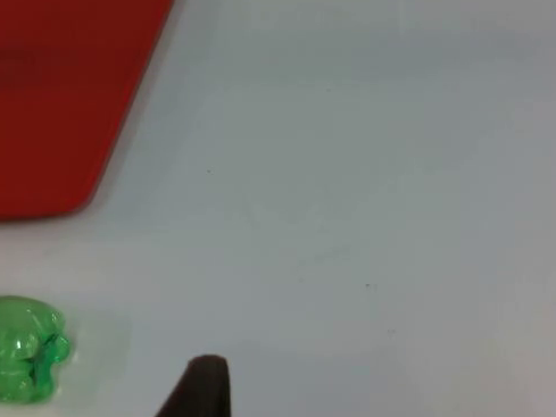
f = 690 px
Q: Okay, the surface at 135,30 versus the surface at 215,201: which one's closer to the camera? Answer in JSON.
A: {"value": "surface at 215,201"}
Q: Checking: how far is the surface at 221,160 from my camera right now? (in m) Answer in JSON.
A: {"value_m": 0.537}
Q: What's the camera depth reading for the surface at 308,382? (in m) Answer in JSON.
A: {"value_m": 0.416}
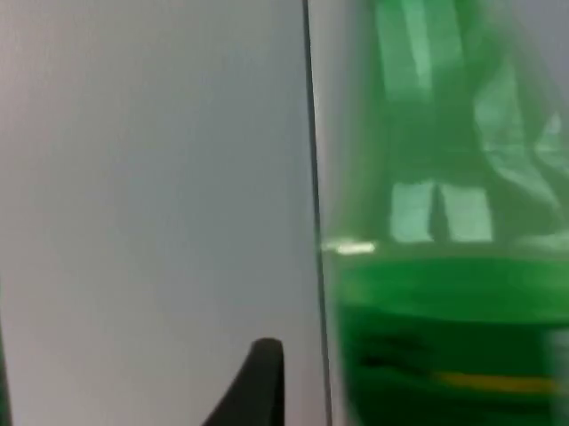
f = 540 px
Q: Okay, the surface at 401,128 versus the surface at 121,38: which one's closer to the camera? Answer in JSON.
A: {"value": "surface at 401,128"}
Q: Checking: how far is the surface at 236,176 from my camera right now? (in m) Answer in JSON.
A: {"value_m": 0.283}
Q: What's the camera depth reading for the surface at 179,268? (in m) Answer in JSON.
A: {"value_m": 0.307}
